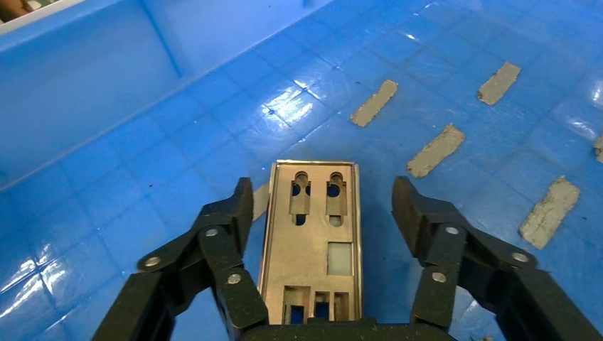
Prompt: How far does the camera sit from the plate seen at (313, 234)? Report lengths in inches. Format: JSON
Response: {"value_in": 6.3}

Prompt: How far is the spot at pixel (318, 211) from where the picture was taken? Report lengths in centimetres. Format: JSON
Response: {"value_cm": 16.5}

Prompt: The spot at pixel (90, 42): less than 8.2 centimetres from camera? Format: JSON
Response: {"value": false}

